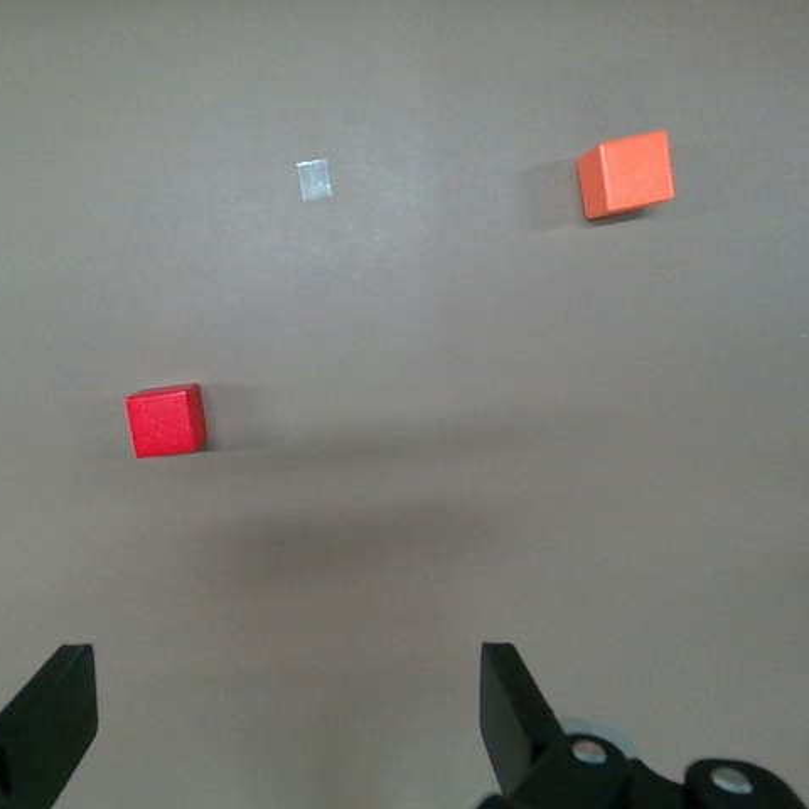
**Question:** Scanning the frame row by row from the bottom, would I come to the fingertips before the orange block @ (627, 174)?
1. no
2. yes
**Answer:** 2.

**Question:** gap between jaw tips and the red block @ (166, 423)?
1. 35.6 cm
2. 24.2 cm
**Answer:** 1.

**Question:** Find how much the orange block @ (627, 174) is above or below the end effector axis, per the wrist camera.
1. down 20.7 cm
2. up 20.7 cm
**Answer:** 2.

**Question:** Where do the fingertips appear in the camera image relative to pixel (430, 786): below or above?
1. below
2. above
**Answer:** 2.

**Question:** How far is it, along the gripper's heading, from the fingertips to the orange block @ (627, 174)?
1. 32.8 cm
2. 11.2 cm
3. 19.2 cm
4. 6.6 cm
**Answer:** 1.

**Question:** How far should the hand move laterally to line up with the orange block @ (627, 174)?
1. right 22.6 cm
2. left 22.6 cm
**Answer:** 1.

